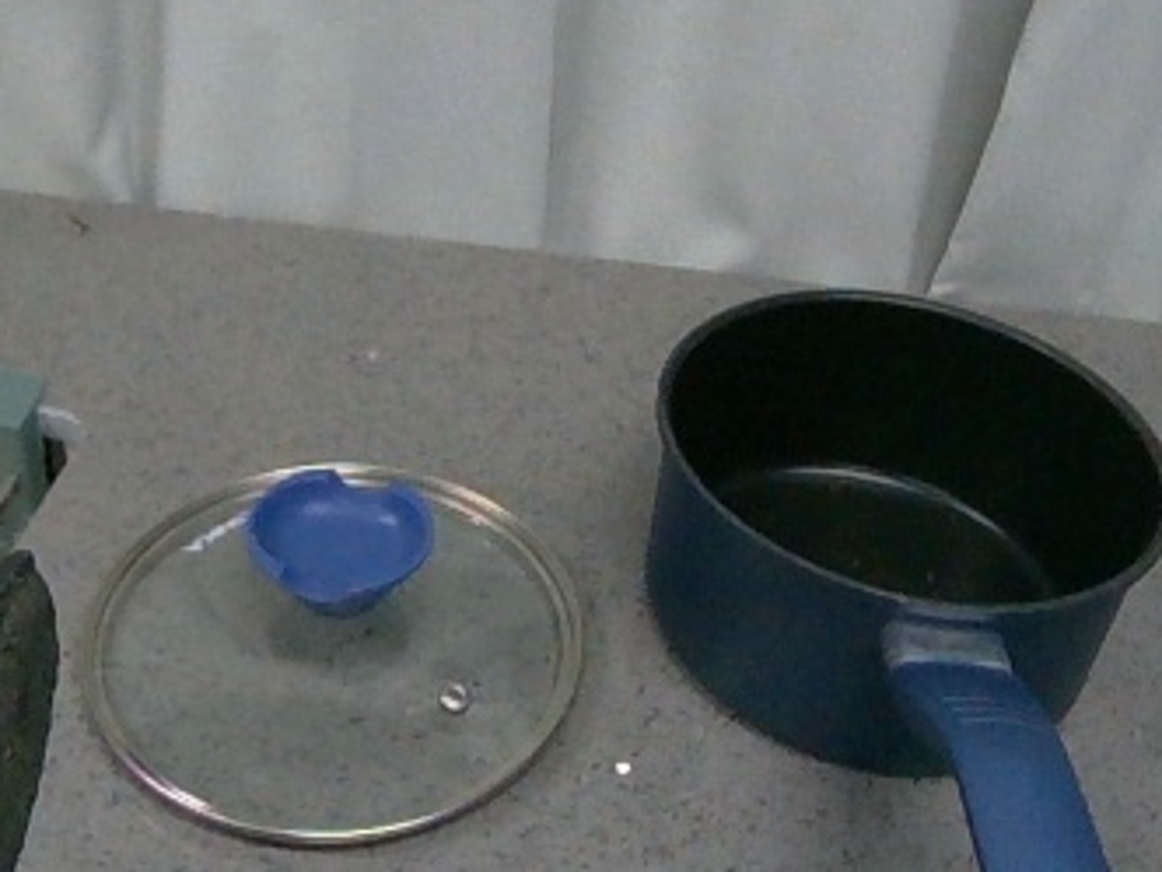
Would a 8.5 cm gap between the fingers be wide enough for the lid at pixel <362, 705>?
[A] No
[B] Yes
A
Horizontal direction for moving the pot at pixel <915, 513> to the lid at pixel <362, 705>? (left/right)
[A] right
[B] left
B
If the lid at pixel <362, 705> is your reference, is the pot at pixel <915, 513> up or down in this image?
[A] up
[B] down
A
